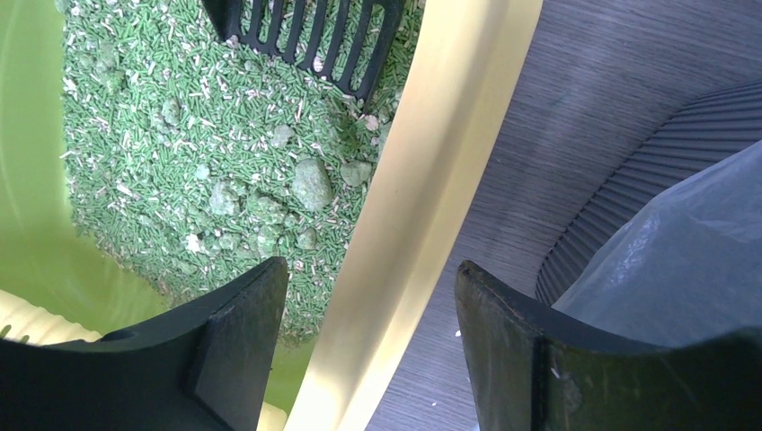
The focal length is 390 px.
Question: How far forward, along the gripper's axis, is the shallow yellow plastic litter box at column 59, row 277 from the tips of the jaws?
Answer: Along where the gripper points, the separation between its tips and the shallow yellow plastic litter box at column 59, row 277 is 0.07 metres.

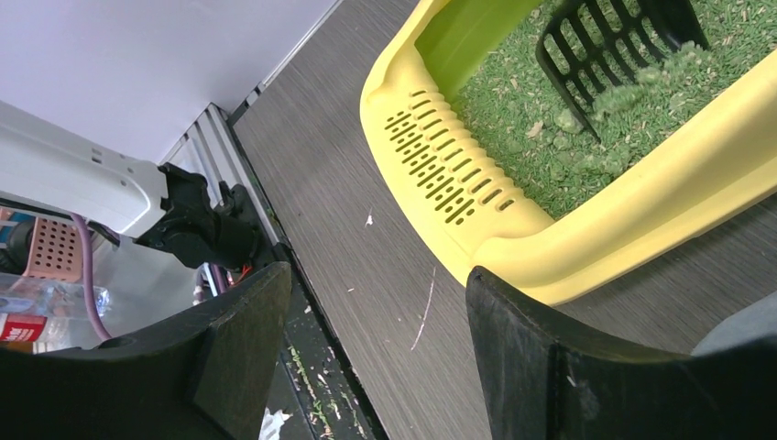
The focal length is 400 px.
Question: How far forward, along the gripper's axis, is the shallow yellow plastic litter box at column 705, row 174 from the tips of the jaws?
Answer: Along where the gripper points, the separation between its tips and the shallow yellow plastic litter box at column 705, row 174 is 0.06 metres.

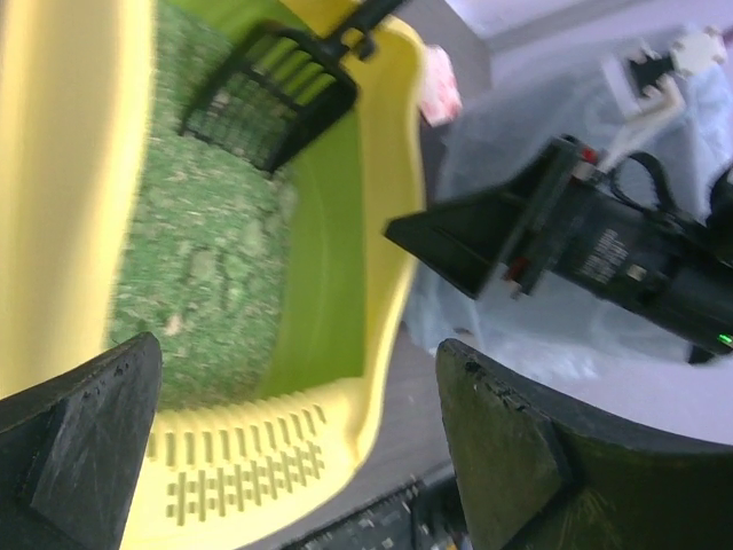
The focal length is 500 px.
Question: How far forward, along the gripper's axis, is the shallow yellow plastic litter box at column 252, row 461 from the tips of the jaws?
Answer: Along where the gripper points, the separation between its tips and the shallow yellow plastic litter box at column 252, row 461 is 0.02 metres.

